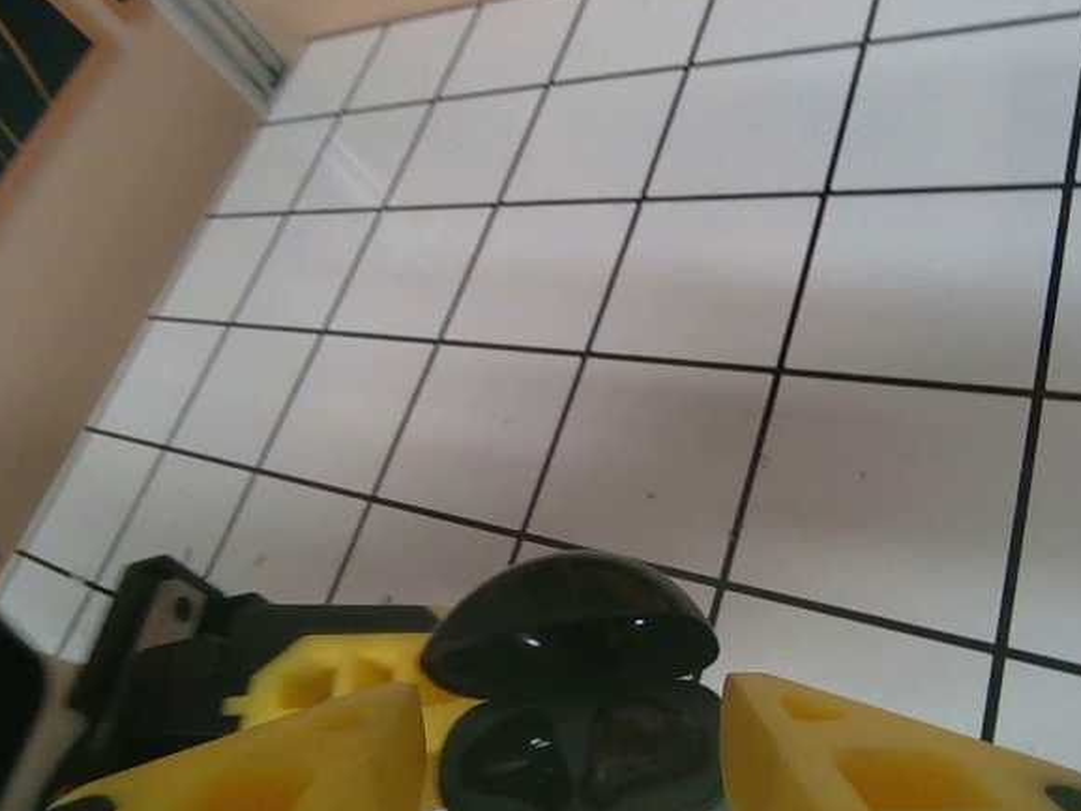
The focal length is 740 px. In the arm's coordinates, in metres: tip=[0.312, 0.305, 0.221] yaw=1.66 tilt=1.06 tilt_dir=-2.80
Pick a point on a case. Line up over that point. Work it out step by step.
Case: at (581, 757)
Spot straight below the gripper: (618, 739)
Offset right in the picture ≈ -0.006 m
Offset up in the picture ≈ -0.002 m
Picture right, in the arm's axes = (cos(yaw), sin(yaw)) = (cos(1.66), sin(1.66)) = (-0.089, 0.996)
Picture up, in the arm's axes = (-sin(yaw), cos(yaw)) = (-0.996, -0.089)
Move = offset right × picture right + offset up × picture up = -0.006 × (-0.089, 0.996) + (-0.002) × (-0.996, -0.089) = (0.003, -0.006) m
Target = tip + move = (0.312, 0.305) + (0.003, -0.006) = (0.315, 0.299) m
Length of the move = √(0.003² + (-0.006)²) = 0.007 m
Already lined up (within 0.02 m)? 0.007 < 0.02, so yes
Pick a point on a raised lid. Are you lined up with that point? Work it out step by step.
Raised lid: at (572, 635)
Spot straight below the gripper: (618, 739)
Offset right in the picture ≈ -0.004 m
Offset up in the picture ≈ 0.014 m
Picture right, in the arm's axes = (cos(yaw), sin(yaw)) = (cos(1.66), sin(1.66)) = (-0.089, 0.996)
Picture up, in the arm's axes = (-sin(yaw), cos(yaw)) = (-0.996, -0.089)
Move = offset right × picture right + offset up × picture up = -0.004 × (-0.089, 0.996) + 0.014 × (-0.996, -0.089) = (-0.014, -0.005) m
Target = tip + move = (0.312, 0.305) + (-0.014, -0.005) = (0.298, 0.300) m
Length of the move = √((-0.014)² + (-0.005)²) = 0.015 m
Lined up (within 0.02 m)? 0.015 < 0.02, so yes
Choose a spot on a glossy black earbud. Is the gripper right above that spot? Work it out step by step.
Glossy black earbud: at (521, 748)
Spot straight below the gripper: (618, 739)
Offset right in the picture ≈ -0.016 m
Offset up in the picture ≈ 0.000 m
Picture right, in the arm's axes = (cos(yaw), sin(yaw)) = (cos(1.66), sin(1.66)) = (-0.089, 0.996)
Picture up, in the arm's axes = (-sin(yaw), cos(yaw)) = (-0.996, -0.089)
Move = offset right × picture right + offset up × picture up = -0.016 × (-0.089, 0.996) + 0.000 × (-0.996, -0.089) = (0.001, -0.016) m
Target = tip + move = (0.312, 0.305) + (0.001, -0.016) = (0.313, 0.289) m
Length of the move = √(0.001² + (-0.016)²) = 0.016 m
Lined up (within 0.02 m)? 0.016 < 0.02, so yes
